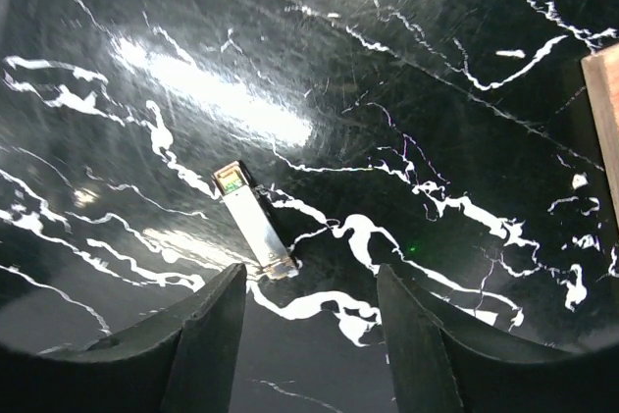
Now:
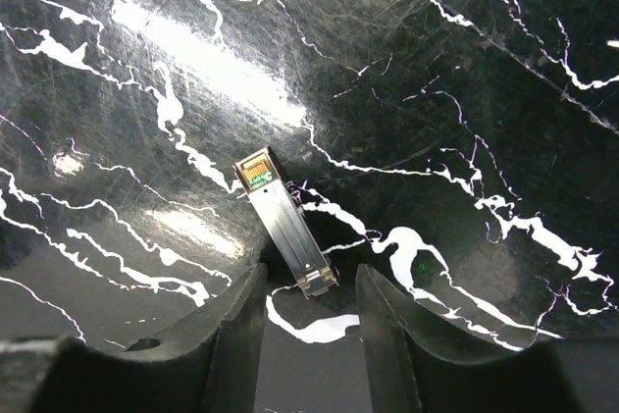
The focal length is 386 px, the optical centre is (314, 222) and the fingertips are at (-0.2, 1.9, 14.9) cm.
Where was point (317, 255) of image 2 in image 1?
[278, 246]
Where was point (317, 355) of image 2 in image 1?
[299, 330]
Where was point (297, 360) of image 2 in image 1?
[283, 335]
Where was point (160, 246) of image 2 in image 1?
[162, 247]
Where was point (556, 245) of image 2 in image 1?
[485, 218]
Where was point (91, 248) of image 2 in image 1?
[108, 254]
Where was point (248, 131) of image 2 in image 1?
[224, 149]
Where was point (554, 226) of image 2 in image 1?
[481, 202]
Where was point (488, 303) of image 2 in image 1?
[436, 273]
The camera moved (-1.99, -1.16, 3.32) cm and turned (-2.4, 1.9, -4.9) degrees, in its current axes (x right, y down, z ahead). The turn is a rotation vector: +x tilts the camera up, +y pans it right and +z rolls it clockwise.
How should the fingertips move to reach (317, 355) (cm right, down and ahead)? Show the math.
Same point in image 1: (299, 330)
Lens distortion: small
Without the rotation = (299, 330) rotated by (2.4, -1.9, 4.9) degrees = (278, 311)
Shift in y = 311 - 355 = -44 px
Pixels from centre = 311 - 222 = 89 px
Depth = (focal length × move down - pixels from centre × move ahead) / shift = (386 × (-1.16) - 89 × 3.32) / (-44) = (-447.76 - 295.48) / (-44) = -743.24 / (-44) = 16.9 cm
Right of the camera = (x - centre x) × depth / focal length = (317 - 314) × 16.9 / 386 = 0.1 cm
Down from the camera = (y - centre y) × depth / focal length = (355 - 222) × 16.9 / 386 = 5.8 cm
From the fingertips = (right, down, depth) - fingertips = (0.1, 5.8, 16.9) - (-0.2, 1.9, 14.9) = (0.3, 3.9, 2.0) cm
Would closing now pinch that exact spot? no
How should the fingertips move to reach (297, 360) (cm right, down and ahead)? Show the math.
Same point in image 1: (283, 335)
Lens distortion: small
Without the rotation = (283, 335) rotated by (2.4, -1.9, 4.9) degrees = (262, 314)
Shift in y = 314 - 360 = -46 px
Pixels from centre = 314 - 222 = 92 px
Depth = (focal length × move down - pixels from centre × move ahead) / shift = (386 × (-1.16) - 92 × 3.32) / (-46) = (-447.76 - 305.44) / (-46) = -753.2 / (-46) = 16.4 cm
Right of the camera = (x - centre x) × depth / focal length = (297 - 314) × 16.4 / 386 = -0.7 cm
Down from the camera = (y - centre y) × depth / focal length = (360 - 222) × 16.4 / 386 = 5.9 cm
From the fingertips = (right, down, depth) - fingertips = (-0.7, 5.9, 16.4) - (-0.2, 1.9, 14.9) = (-0.5, 4.0, 1.5) cm
Would closing now pinch that exact spot? no
